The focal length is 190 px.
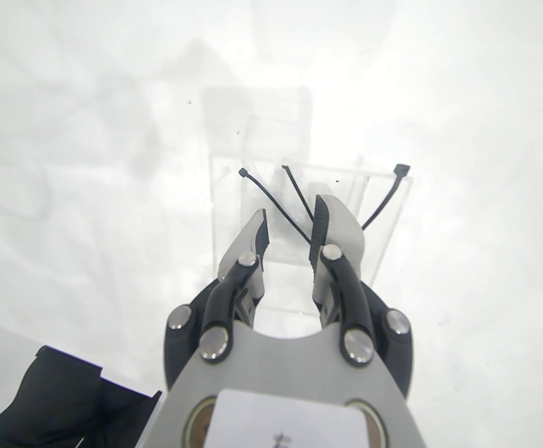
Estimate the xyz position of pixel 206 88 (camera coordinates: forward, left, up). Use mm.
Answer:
(113, 49, 73)

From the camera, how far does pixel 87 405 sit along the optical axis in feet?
2.012

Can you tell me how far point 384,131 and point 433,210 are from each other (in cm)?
6.6

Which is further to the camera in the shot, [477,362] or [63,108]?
[477,362]

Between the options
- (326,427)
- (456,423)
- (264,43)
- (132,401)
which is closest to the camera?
(326,427)

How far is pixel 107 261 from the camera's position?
16.6 cm

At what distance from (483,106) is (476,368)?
242 mm

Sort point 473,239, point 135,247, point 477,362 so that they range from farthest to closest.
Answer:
point 477,362 > point 135,247 > point 473,239

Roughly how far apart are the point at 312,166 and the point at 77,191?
6.92 inches

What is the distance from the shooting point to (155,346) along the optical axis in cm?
20.4

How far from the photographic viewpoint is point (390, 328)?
64 mm

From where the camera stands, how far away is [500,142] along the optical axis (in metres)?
0.115

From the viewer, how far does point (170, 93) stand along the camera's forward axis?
0.115 m

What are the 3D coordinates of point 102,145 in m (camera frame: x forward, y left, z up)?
(0.129, 0.126, 0.043)

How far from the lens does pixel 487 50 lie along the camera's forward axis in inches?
3.94

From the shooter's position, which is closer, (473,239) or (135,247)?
(473,239)

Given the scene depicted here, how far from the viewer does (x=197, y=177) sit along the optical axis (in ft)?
0.438

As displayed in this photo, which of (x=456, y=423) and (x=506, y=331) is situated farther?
(x=456, y=423)

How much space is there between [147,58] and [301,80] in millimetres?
90

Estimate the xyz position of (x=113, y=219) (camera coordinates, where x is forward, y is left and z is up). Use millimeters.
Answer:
(150, 138, -8)

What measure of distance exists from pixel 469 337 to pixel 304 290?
0.516 ft

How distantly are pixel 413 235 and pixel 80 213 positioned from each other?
25.7 centimetres

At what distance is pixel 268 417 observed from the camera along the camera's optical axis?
1.66 inches
